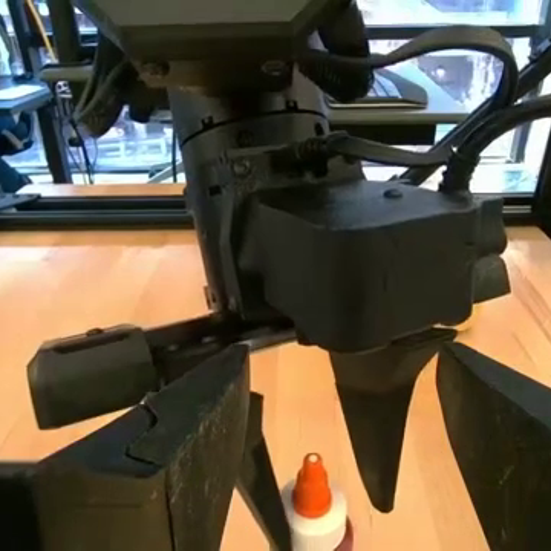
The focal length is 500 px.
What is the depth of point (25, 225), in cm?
64.1
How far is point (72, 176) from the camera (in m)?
2.198
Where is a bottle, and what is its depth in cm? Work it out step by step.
Position in the image: (320, 527)
Endpoints: (286, 511), (345, 498)
Size in pixels = sqrt((345 - 286)^2 + (511 - 498)^2) = 60 px
Physical size: about 2.4 cm
Depth = focal length * physical size / size in pixels = 500 * 2.4 / 60 = 20.0 cm
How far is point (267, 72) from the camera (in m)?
0.136
